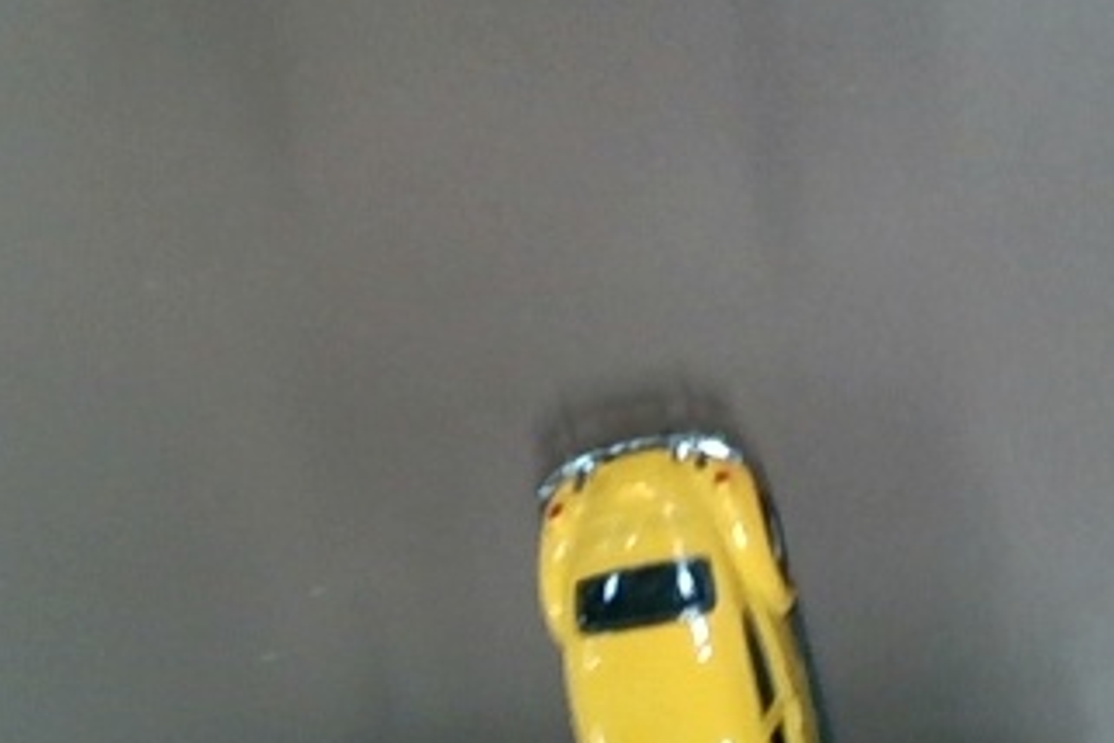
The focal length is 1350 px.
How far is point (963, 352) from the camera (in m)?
0.257
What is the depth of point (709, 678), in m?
0.238
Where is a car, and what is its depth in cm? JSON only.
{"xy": [668, 581], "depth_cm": 24.0}
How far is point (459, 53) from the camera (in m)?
0.263
